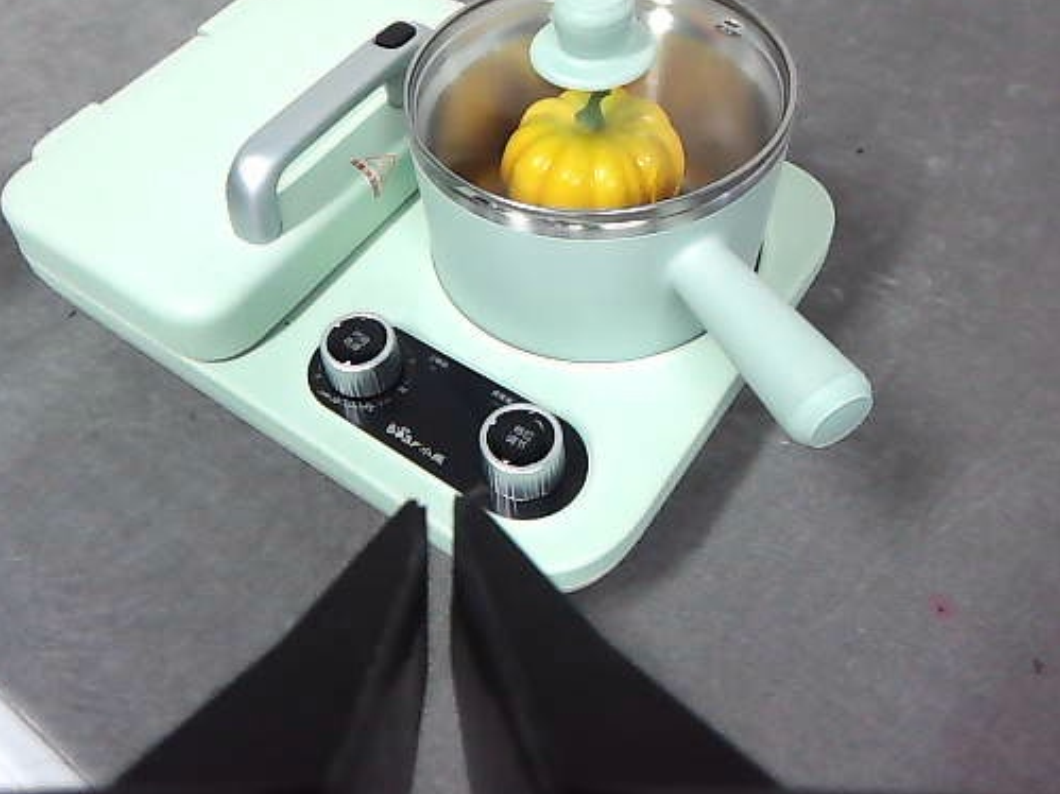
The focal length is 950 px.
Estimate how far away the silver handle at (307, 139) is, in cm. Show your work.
Physical span: about 13.3 cm
Endpoints: (231, 220), (418, 23)
Apparent span = sqrt((418 - 231)^2 + (220 - 23)^2) = 272 px
Depth = focal length * physical span / apparent span = 950 * 13.3 / 272 = 46.5 cm
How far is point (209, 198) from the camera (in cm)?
45.6
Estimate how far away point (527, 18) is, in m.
0.44
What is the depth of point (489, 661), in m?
0.09
